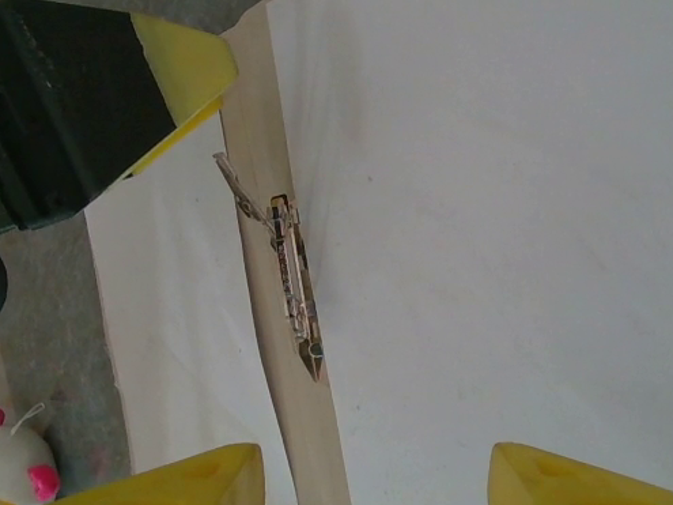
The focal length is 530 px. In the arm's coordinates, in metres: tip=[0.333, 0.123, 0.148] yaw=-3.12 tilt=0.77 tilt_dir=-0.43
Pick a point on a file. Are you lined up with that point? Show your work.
File: at (294, 275)
Spot straight below the gripper: (614, 327)
Gap right in the picture ≈ -0.164 m
Gap up in the picture ≈ 0.003 m
Picture right, in the arm's axes = (cos(yaw), sin(yaw)) = (cos(-3.12), sin(-3.12)) = (-1.000, -0.022)
Picture up, in the arm's axes = (-sin(yaw), cos(yaw)) = (0.022, -1.000)
Move = gap right × picture right + gap up × picture up = -0.164 × (-1.000, -0.022) + 0.003 × (0.022, -1.000) = (0.164, 0.001) m
Goal = tip + move = (0.333, 0.123) + (0.164, 0.001) = (0.497, 0.124) m
Distance to move = √(0.164² + 0.001²) = 0.164 m
Lined up (within 0.02 m)? 0.164 ≥ 0.02, so no
